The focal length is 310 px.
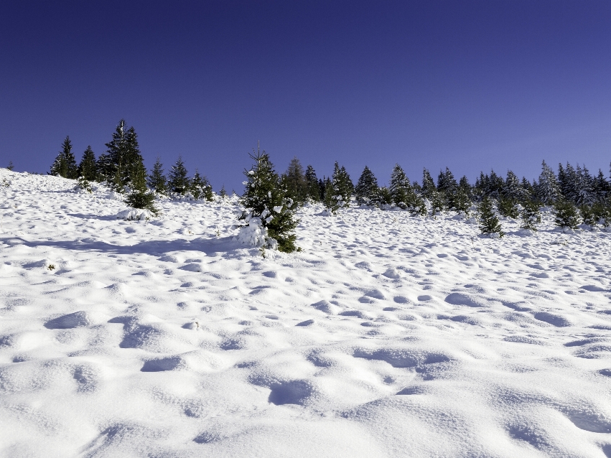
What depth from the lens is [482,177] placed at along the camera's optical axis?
198 ft

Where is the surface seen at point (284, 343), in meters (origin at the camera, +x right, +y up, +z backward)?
(-0.19, -1.06, -2.87)

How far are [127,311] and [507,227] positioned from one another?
68.6ft

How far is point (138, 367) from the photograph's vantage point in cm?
230

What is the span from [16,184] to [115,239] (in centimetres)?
1577

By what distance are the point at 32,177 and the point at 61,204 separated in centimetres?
1564

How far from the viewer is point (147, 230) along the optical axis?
30.4 ft

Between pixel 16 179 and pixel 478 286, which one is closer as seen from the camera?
pixel 478 286

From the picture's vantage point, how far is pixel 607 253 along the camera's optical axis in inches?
416

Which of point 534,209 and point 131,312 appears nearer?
point 131,312

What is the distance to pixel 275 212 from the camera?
783 cm

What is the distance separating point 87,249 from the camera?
6597 mm

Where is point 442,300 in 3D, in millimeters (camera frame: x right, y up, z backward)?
(2132, -1107, -4745)

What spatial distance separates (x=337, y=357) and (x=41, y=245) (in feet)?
22.7

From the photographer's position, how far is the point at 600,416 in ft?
5.11

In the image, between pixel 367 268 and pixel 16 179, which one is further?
pixel 16 179

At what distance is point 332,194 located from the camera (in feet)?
80.2

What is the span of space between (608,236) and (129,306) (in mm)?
22839

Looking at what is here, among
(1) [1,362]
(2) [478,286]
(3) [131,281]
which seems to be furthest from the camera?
(2) [478,286]

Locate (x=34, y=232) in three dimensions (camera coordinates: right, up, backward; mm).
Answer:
(-6487, -95, -7543)

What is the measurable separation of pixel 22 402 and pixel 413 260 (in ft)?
24.2

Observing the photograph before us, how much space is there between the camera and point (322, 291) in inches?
200

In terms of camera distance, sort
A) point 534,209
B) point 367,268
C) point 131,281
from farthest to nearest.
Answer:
point 534,209
point 367,268
point 131,281
